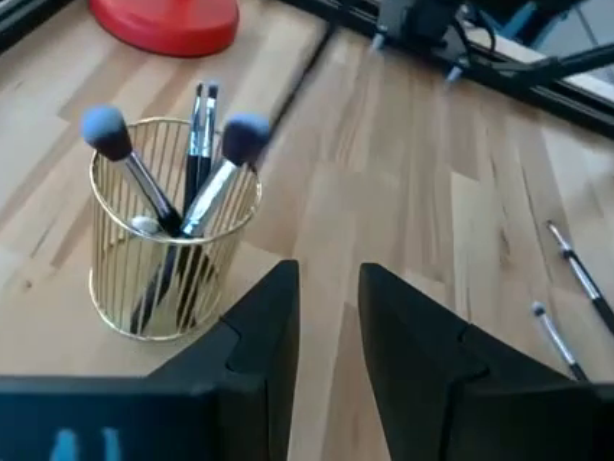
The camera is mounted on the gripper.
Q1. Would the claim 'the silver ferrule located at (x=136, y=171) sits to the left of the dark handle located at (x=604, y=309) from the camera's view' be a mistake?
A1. No.

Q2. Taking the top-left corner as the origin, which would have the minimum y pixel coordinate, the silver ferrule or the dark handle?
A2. The silver ferrule.

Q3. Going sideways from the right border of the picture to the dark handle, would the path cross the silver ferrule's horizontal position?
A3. No.

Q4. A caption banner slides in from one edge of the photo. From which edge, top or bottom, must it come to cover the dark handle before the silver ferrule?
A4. Bottom.

